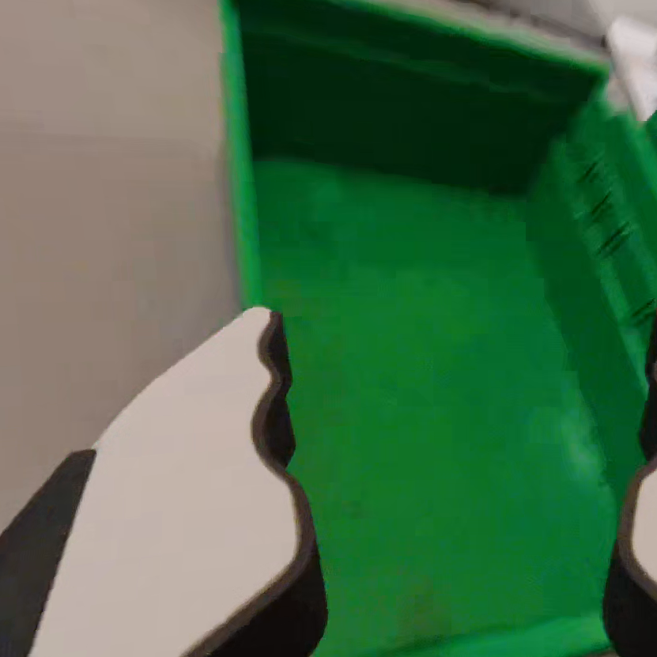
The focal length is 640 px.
Can you tell if the spot at pixel <252, 553> is closer to the camera than the spot at pixel <563, 93>?
Answer: Yes
Which of the spot at pixel <489, 145> and the spot at pixel <85, 481> is the camera farther from?
Answer: The spot at pixel <489, 145>
distance camera the spot at pixel <357, 636>
(Unit: centimeters)
Answer: About 25.4 cm
is the camera less than 20 cm away from the spot at pixel <583, 451>
Answer: No
For this image, is the spot at pixel <83, 281> less than 20 cm away from the camera?
Answer: No
what is distance between the spot at pixel <583, 451> and the spot at pixel <357, 636>
(Unit: centimeters)
Answer: About 15.5 cm
